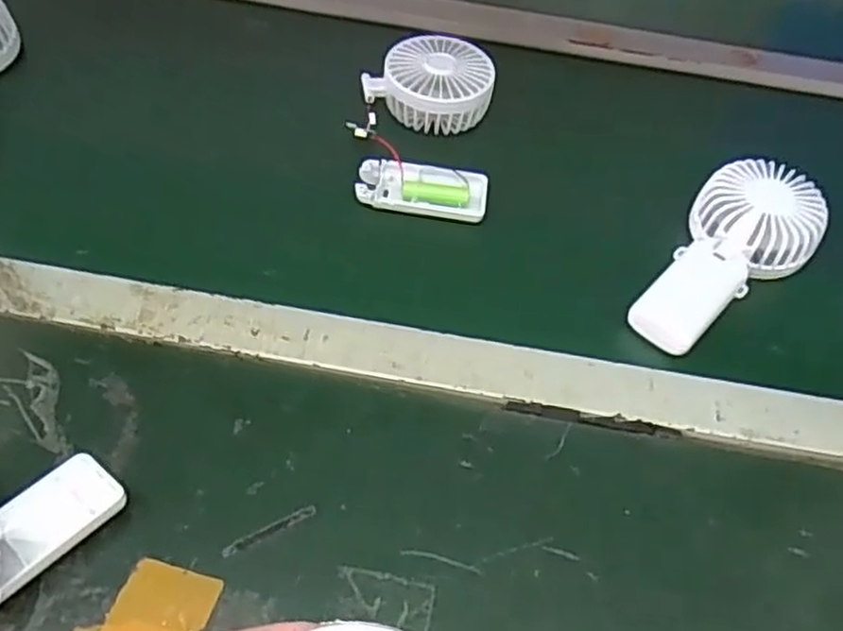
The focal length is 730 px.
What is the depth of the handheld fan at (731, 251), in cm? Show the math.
Edge pixels: (793, 168), (668, 354)
True span: about 15.4 cm
Span in the image = sqrt((793 - 668)^2 + (354 - 168)^2) = 224 px
Depth = focal length * true span / span in the image = 730 * 15.4 / 224 = 50.2 cm
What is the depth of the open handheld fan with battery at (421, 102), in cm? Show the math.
Edge pixels: (424, 34), (424, 216)
True span: about 14.1 cm
Span in the image = 216 - 34 = 182 px
Depth = focal length * true span / span in the image = 730 * 14.1 / 182 = 56.6 cm
